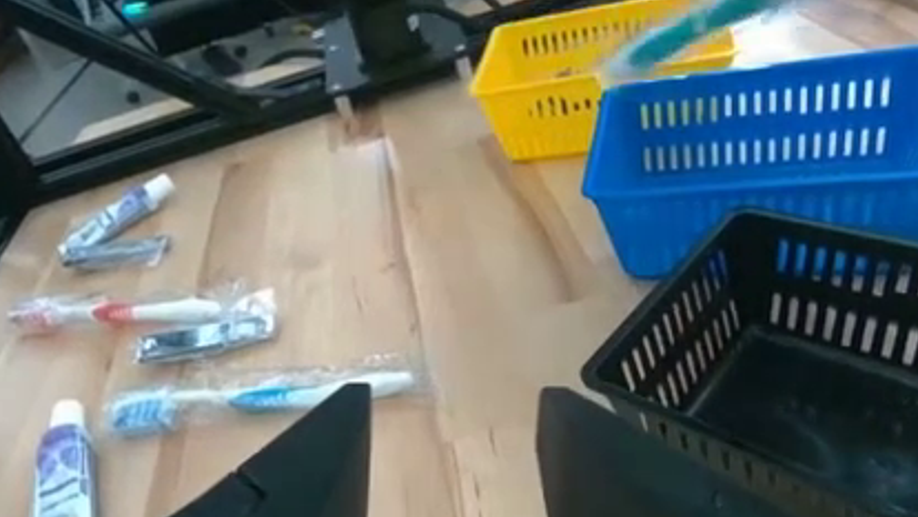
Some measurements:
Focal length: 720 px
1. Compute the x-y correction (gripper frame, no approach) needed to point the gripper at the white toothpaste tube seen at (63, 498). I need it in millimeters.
163 millimeters left; 148 millimeters down.
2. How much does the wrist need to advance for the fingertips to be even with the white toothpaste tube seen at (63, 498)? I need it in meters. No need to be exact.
Around 0.18 meters.
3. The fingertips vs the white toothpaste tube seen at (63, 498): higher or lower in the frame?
Higher.
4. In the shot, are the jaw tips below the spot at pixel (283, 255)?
Yes.
